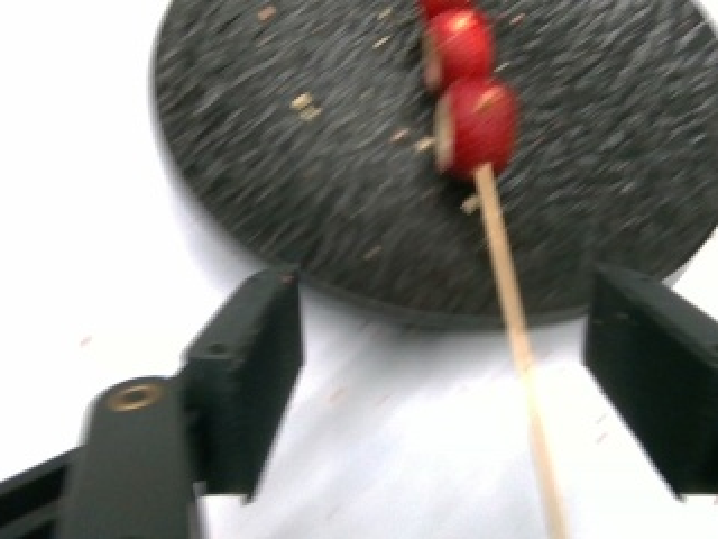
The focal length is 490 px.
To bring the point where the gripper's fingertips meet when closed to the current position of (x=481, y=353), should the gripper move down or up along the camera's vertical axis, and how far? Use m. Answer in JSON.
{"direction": "down", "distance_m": 0.019}

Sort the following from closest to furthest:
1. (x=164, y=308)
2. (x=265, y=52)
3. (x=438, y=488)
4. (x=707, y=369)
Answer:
1. (x=707, y=369)
2. (x=438, y=488)
3. (x=164, y=308)
4. (x=265, y=52)

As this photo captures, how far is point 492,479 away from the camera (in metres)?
0.133

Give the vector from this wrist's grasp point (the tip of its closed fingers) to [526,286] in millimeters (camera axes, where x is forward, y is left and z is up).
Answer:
(25, -30, 2)

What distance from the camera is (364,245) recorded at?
145mm

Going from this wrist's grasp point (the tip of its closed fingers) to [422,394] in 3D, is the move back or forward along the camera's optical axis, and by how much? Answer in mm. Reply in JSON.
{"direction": "forward", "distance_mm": 31}

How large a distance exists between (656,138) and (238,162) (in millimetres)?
144

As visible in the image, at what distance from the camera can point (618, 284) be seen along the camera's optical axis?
0.279 feet

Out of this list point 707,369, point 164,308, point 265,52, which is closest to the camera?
point 707,369

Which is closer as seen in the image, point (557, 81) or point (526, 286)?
point (526, 286)

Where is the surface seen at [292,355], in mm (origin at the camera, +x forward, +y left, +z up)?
(92, 12, -16)

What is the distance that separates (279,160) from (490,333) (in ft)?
0.288

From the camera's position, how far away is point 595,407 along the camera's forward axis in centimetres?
14.0

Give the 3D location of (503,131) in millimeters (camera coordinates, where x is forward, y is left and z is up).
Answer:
(148, -45, 43)

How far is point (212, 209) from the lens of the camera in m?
0.143

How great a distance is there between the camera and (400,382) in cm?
14.4

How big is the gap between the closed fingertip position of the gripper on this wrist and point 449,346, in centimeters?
4.2

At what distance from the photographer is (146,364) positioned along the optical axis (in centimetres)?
14.7

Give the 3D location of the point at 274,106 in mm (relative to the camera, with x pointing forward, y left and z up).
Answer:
(171, 29, 57)

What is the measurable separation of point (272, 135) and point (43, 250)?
0.083m

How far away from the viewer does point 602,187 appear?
15.8 centimetres

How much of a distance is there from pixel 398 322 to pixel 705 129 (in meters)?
0.128

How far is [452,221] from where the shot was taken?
15.3 cm

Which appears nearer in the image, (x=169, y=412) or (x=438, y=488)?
(x=169, y=412)

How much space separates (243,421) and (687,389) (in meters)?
0.065

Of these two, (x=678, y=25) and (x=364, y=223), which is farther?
(x=678, y=25)

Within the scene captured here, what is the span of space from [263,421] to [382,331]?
7.6cm
